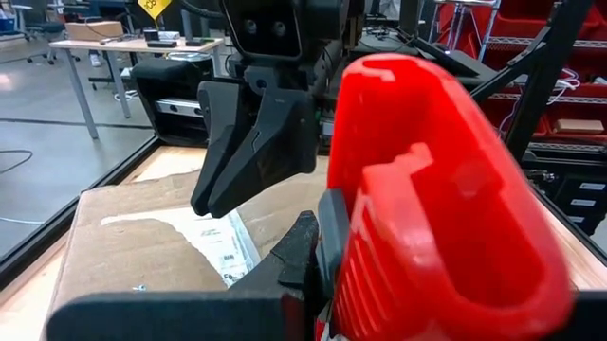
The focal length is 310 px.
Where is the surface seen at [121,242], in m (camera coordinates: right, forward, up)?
(-0.138, 0.227, -0.051)

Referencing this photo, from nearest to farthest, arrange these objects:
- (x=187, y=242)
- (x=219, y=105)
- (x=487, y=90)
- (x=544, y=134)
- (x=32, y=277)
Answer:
(x=219, y=105)
(x=187, y=242)
(x=32, y=277)
(x=487, y=90)
(x=544, y=134)

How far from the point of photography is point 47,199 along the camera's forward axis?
72.43 inches

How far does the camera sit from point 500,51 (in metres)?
1.855

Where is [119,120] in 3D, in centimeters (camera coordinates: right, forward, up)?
(-174.5, 285.2, 49.5)

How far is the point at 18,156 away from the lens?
2.237 m

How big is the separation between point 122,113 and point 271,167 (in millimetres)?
3400

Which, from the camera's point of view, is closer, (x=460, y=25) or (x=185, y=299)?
(x=185, y=299)

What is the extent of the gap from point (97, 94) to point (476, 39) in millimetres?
3739

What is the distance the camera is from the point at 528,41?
1785 mm

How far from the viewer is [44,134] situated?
8.443ft

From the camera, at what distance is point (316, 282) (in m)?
0.075

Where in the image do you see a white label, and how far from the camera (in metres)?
(222,248), 0.232 metres

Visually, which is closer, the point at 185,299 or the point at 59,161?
the point at 185,299

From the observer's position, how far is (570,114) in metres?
2.038

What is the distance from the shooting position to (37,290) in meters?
0.337

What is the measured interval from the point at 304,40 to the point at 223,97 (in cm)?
6.1

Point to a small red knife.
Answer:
(446,189)

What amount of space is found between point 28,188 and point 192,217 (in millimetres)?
2338
